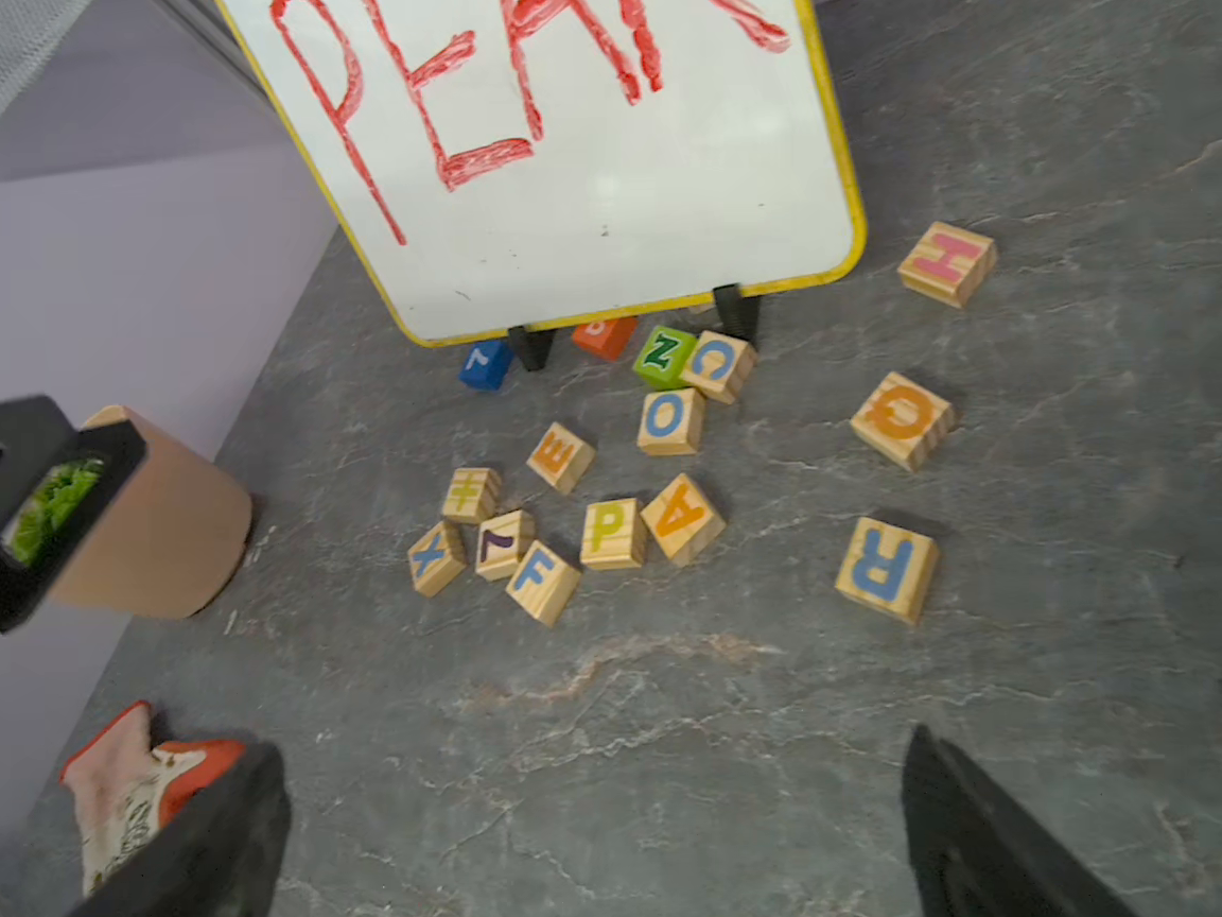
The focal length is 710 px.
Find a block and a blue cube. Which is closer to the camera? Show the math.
Block: at (888, 563), depth ≈ 27.8 cm
Blue cube: at (485, 367), depth ≈ 47.9 cm
Depths: 27.8 < 47.9
Closer to the camera: block
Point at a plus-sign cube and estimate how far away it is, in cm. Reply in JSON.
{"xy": [944, 271], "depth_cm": 32.6}
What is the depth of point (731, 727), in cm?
29.6
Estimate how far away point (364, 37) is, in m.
0.398
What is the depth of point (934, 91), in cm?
39.6
